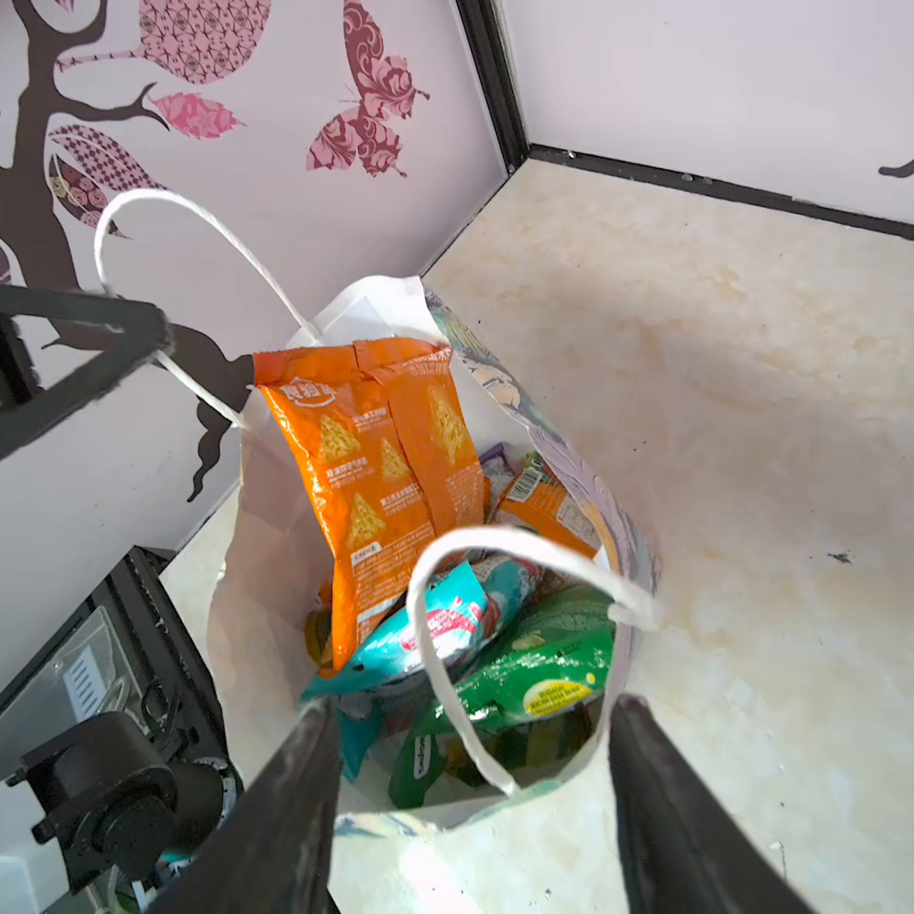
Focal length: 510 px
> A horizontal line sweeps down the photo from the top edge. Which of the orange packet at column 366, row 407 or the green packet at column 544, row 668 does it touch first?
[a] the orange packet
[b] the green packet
a
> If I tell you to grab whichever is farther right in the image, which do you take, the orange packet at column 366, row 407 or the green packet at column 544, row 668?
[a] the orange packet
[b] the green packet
b
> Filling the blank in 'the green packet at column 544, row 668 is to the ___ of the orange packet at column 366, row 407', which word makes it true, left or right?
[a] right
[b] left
a
